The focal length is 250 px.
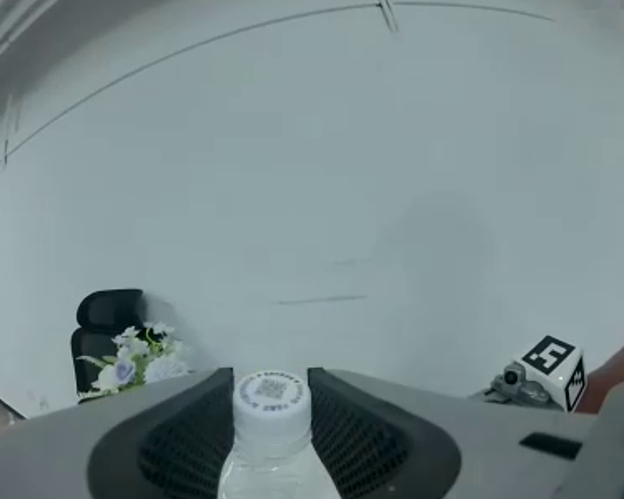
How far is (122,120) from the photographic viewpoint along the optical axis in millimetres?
869

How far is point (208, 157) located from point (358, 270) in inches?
26.28

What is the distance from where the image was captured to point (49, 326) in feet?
3.124

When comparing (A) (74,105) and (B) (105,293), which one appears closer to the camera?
(B) (105,293)

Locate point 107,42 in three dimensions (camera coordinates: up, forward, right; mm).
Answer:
(1175, 863, -1078)

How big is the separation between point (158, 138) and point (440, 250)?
113.1 cm

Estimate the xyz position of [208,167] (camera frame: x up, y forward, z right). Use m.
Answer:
(0.306, 0.843, -0.372)

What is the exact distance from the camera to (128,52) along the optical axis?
855mm

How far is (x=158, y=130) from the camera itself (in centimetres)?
85.5

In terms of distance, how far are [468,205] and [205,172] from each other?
92.1 cm

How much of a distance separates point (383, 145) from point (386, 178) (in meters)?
0.114

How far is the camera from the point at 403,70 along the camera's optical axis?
78.4cm

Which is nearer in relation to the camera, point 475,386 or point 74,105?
point 475,386

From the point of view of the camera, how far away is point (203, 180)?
2.777ft

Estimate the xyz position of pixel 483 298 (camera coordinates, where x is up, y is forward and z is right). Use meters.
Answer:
(-0.164, 0.791, 0.586)

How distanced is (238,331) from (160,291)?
0.360 m

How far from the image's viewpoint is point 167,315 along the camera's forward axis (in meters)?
0.874

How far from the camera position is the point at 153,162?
86.0cm

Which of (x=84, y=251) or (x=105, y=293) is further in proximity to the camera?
(x=84, y=251)

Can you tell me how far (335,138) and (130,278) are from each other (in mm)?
979

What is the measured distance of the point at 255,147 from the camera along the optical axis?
829 millimetres
